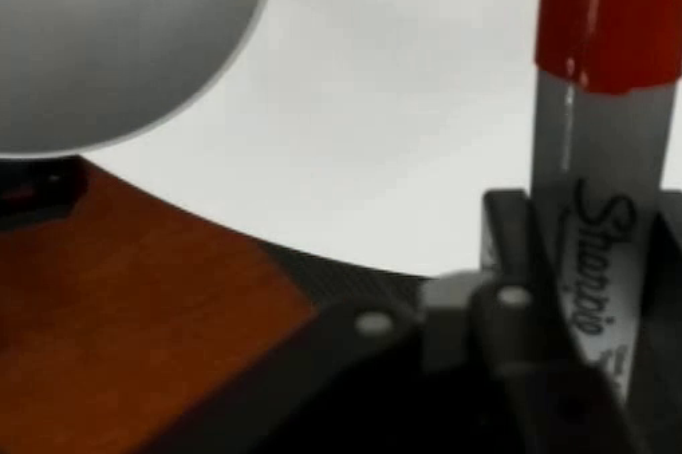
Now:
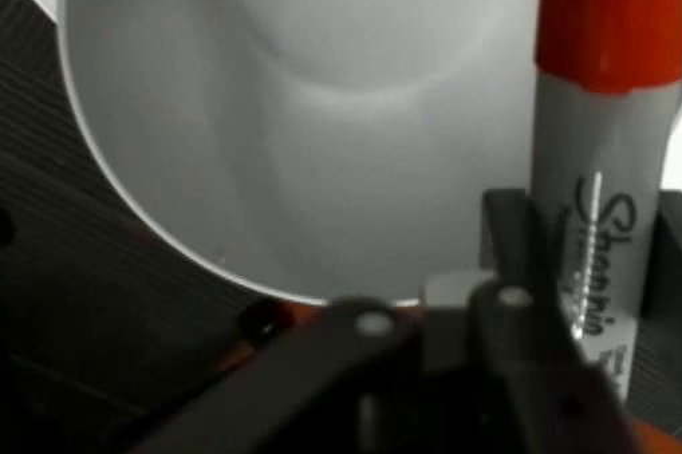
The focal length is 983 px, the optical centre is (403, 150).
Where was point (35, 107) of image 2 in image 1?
out of view
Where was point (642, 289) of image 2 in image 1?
on the gripper
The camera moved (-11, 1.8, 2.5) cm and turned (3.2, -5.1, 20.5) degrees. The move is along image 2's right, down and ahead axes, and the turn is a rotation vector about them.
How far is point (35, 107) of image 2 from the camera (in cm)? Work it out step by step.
Match in image 1: out of view, so can't triangulate
Depth ~ 119.1 cm
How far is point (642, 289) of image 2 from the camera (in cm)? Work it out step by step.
Match in image 1: it moves with the camera, so can't triangulate
Depth ~ 16.2 cm
